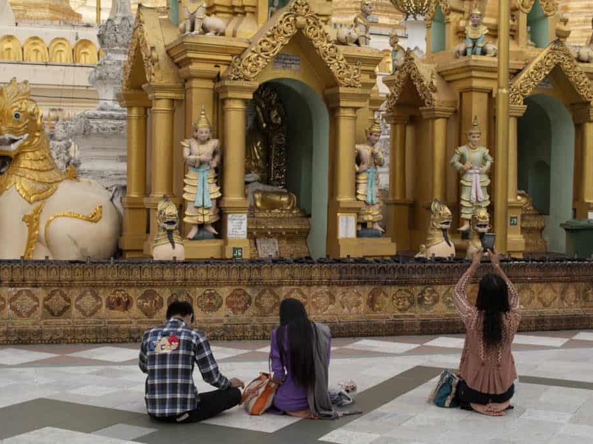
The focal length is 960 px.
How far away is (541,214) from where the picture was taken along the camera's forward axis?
16.0 metres

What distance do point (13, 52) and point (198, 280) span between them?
1806 cm

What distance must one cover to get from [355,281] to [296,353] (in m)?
3.66

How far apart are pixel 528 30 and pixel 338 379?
9.92 m

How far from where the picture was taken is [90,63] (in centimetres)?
2557

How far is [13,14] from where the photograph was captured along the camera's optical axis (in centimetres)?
2704

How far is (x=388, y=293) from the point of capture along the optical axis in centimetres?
1015

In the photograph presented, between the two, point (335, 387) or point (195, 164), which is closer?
point (335, 387)

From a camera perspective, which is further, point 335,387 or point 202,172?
point 202,172

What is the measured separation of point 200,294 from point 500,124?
4.54 meters

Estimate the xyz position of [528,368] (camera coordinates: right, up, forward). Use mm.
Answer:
(2057, -1306, 8482)

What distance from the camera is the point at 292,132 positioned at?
45.5ft

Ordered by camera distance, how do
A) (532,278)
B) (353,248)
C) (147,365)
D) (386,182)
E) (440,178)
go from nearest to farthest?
1. (147,365)
2. (532,278)
3. (353,248)
4. (440,178)
5. (386,182)

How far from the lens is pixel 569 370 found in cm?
840

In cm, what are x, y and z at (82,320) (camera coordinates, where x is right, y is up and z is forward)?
(-210, -97, 938)

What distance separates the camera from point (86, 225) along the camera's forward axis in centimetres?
1185

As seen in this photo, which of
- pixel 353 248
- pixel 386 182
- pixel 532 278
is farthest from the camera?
pixel 386 182

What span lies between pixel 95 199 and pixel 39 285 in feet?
9.98

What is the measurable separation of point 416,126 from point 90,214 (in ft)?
20.5

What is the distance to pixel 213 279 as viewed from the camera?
9.60 m

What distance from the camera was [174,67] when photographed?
12317 millimetres

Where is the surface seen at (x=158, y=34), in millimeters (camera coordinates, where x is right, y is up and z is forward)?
(-1805, 2461, 12488)

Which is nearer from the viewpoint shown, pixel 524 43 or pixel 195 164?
pixel 195 164
